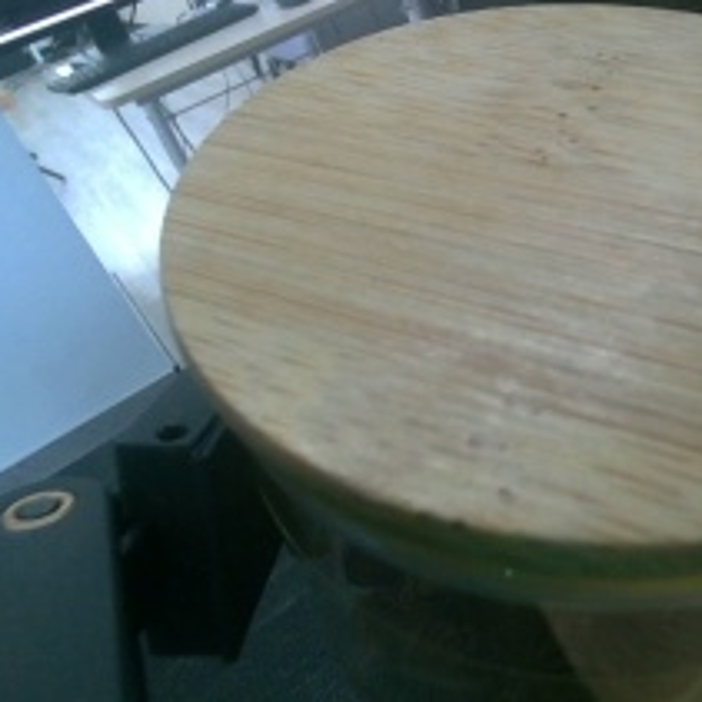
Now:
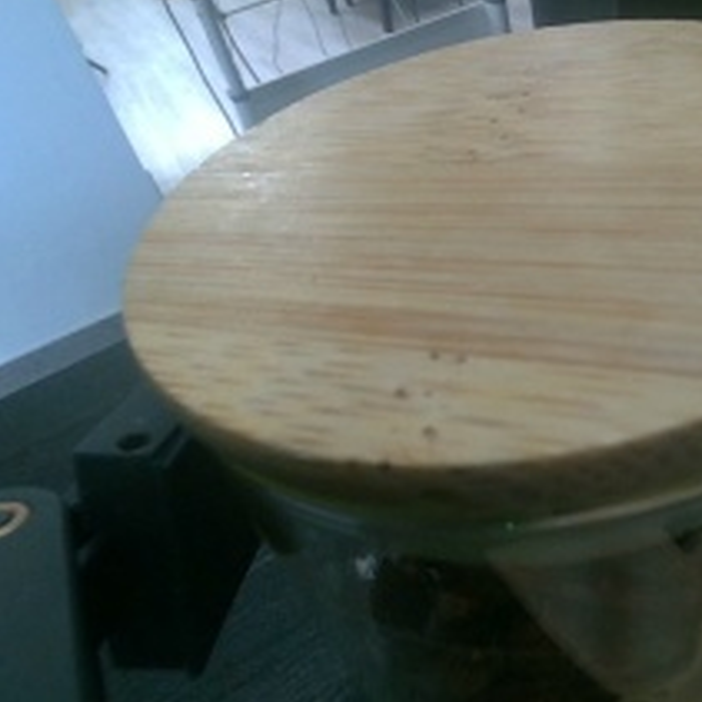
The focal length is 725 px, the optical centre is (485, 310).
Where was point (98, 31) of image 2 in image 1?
[52, 140]
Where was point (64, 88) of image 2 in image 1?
[21, 202]
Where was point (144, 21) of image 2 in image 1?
[98, 126]
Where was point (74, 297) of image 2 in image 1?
[47, 407]
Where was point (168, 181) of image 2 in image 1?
[133, 279]
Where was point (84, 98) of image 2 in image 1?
[42, 210]
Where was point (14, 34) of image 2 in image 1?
out of view
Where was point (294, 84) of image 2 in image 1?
hidden
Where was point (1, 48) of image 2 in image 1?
out of view
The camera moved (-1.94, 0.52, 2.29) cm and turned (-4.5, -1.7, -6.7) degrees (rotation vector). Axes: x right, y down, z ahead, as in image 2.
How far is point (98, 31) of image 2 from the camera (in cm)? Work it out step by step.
In image 1: (52, 140)
Lens distortion: small
With the camera's turn undone = (52, 140) rotated by (4.5, 1.7, 6.7) degrees = (97, 33)
Shift in y = 33 − 31 = 2 px, too small to triangulate
Estimated depth ≈ 372.0 cm
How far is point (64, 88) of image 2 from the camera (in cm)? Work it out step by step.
In image 1: (21, 202)
Lens distortion: small
With the camera's turn undone = (21, 202) rotated by (4.5, 1.7, 6.7) degrees = (62, 93)
Shift in y = 93 − 88 = 5 px, too small to triangulate
Estimated depth ≈ 142.0 cm
